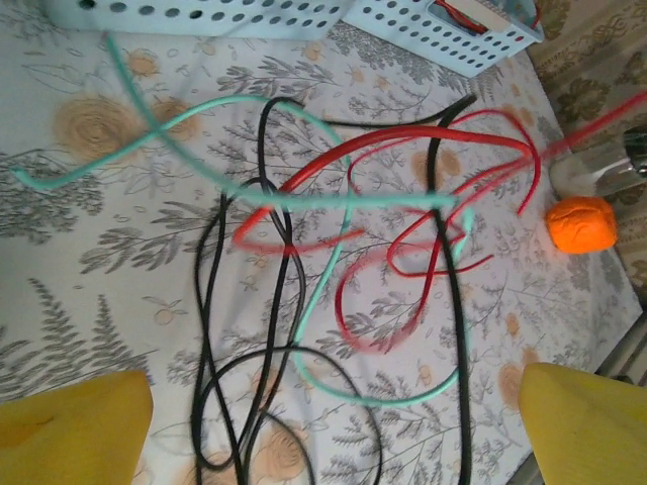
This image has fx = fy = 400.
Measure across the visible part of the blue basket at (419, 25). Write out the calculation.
True size ≈ 16.2 cm
Opposite edges: (382, 38), (542, 38)
Apparent size = 542 - 382 = 160 px
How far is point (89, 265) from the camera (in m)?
0.186
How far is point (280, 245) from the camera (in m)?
0.249
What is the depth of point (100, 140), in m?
0.206
